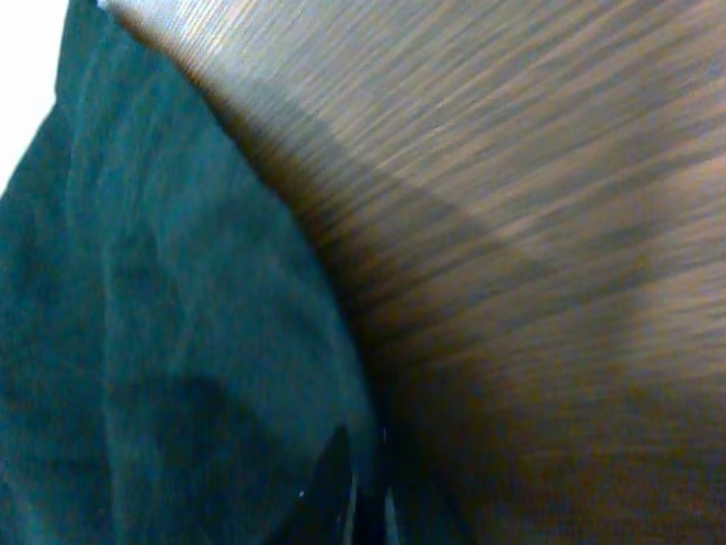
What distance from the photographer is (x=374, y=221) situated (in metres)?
0.105

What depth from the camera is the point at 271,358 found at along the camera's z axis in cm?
12.5

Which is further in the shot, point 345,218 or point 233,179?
point 233,179

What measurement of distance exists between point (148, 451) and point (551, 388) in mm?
132

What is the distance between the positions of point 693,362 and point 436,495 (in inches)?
1.51

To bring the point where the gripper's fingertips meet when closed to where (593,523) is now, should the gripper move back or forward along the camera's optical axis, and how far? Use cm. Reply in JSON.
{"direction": "back", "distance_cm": 2.1}

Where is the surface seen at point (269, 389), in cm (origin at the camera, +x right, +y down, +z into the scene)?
(-2.4, 3.0, 12.6)

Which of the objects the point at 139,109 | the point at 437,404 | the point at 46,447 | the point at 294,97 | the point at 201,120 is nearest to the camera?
the point at 437,404

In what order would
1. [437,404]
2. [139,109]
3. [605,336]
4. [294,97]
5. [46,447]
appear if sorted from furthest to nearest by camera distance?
1. [46,447]
2. [139,109]
3. [294,97]
4. [437,404]
5. [605,336]

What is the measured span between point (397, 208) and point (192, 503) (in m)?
0.108

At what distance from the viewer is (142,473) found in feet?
0.516

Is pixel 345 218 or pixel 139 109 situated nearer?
pixel 345 218

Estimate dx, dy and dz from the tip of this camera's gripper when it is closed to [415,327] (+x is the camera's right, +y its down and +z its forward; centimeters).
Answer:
(0.9, -2.4, 0.3)

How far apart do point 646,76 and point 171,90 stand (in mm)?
152

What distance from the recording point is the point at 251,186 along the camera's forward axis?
0.135 meters

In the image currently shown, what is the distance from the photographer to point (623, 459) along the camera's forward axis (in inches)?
2.77

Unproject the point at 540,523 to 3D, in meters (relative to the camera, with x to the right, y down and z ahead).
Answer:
(0.029, 0.041, 0.080)

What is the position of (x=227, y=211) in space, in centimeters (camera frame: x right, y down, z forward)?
(-3.9, -1.8, 14.1)

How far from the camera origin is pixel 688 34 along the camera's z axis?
63 mm

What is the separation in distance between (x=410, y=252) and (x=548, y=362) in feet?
0.111

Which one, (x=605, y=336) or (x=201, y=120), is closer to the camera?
(x=605, y=336)

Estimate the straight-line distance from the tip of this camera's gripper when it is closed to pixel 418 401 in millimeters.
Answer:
14

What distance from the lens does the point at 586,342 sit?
0.074m

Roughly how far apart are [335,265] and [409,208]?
0.083ft

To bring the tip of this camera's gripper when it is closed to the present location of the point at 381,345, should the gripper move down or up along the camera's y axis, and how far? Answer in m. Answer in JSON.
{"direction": "up", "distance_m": 0.019}

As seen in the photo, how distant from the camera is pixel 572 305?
7.5 cm

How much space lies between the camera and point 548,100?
7.7 centimetres
